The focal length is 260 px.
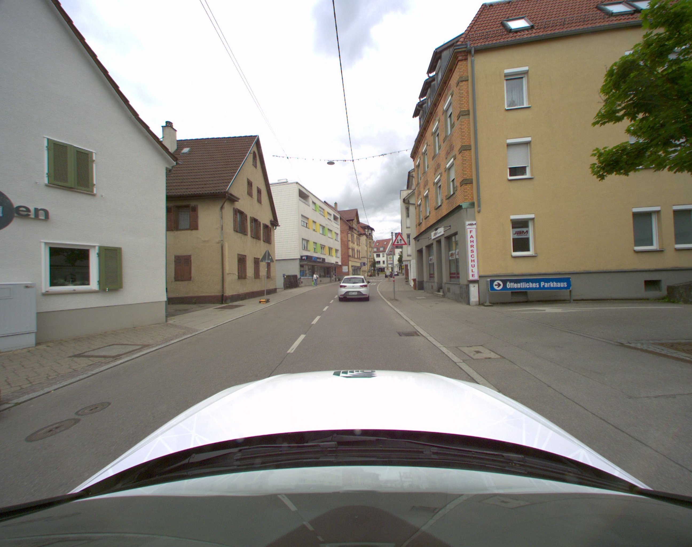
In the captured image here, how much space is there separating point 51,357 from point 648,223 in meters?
19.0

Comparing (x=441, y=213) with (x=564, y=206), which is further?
(x=441, y=213)

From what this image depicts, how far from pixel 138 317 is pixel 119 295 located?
0.85 meters

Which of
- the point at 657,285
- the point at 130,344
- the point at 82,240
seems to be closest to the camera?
the point at 130,344

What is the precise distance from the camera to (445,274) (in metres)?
13.9

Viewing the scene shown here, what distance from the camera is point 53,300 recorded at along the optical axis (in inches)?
244

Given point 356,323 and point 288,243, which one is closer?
point 356,323

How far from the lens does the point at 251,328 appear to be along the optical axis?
775 cm

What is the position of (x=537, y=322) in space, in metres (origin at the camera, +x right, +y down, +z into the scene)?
(5.01, 1.35, 6.96)

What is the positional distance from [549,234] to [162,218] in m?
14.6

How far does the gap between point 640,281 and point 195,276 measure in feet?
66.0

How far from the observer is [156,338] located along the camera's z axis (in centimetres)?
653

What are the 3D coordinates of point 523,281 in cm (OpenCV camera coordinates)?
(681, 37, 1023)

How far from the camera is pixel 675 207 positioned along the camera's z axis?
1010 cm

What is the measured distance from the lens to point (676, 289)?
940 cm

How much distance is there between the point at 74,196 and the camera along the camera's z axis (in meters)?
6.67

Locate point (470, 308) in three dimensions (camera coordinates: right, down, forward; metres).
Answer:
(4.58, 1.38, 9.92)

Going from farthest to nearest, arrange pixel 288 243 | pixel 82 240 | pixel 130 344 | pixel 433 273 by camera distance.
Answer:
1. pixel 288 243
2. pixel 433 273
3. pixel 82 240
4. pixel 130 344

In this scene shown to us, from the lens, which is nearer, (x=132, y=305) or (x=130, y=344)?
(x=130, y=344)

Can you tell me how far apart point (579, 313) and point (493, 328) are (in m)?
3.36

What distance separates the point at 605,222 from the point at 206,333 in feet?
49.7

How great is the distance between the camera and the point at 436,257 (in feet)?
50.7

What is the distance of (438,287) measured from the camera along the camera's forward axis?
1535cm
